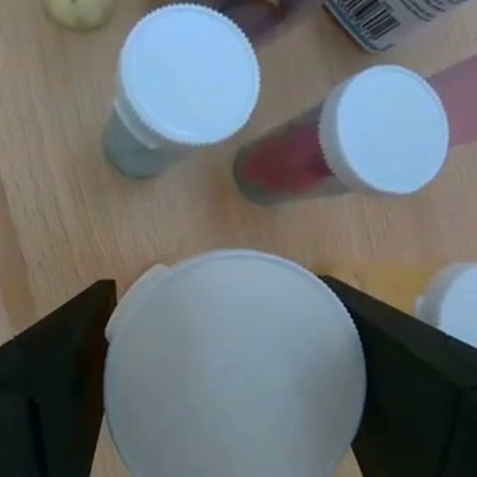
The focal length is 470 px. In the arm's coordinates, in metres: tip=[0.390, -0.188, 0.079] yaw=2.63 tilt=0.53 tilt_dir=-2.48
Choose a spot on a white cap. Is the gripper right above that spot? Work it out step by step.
White cap: at (237, 376)
Where the gripper would land: (215, 297)
Error right in the image ≈ -0.006 m (as if seen from straight overhead; perspective puts the point's pixel right of the landing spot)
Error up in the image ≈ -0.012 m
Image right, in the arm's axes = (cos(yaw), sin(yaw)) = (cos(2.63), sin(2.63)) = (-0.872, 0.490)
Image up, in the arm's axes = (-sin(yaw), cos(yaw)) = (-0.490, -0.872)
Move = error right · image right + error up · image up = -0.006 · (-0.872, 0.490) + (-0.012) · (-0.490, -0.872) = (0.011, 0.008) m
New position = tip + move = (0.390, -0.188) + (0.011, 0.008) = (0.401, -0.180) m
Length of the move = √(0.011² + 0.008²) = 0.014 m
Lined up (within 0.02 m)? 0.014 < 0.02, so yes
